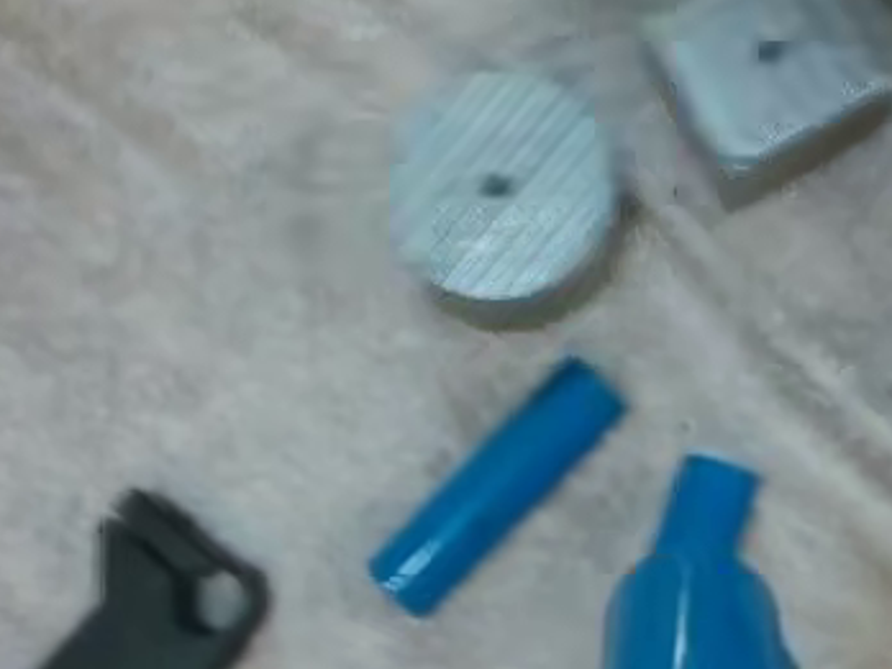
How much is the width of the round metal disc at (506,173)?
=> 4.8cm
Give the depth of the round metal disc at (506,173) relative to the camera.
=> 32.8cm
